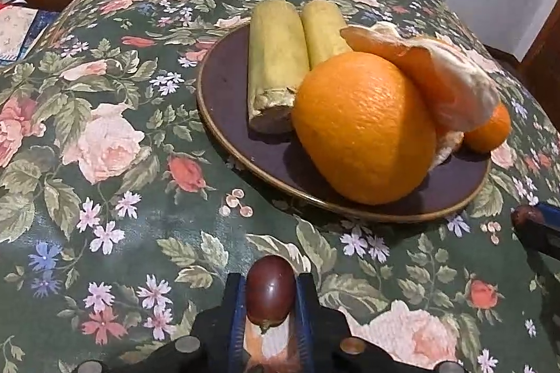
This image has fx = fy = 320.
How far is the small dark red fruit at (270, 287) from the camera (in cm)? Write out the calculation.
Physical size ≈ 2.7 cm
Edges: (270, 255), (270, 327)
Size in pixels = 327 − 255 = 72 px
Distance = focal length × physical size ÷ size in pixels = 320 × 2.7 ÷ 72 = 12.0 cm
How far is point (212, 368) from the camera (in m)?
0.072
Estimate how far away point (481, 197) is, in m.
0.170
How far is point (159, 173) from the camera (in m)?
0.145
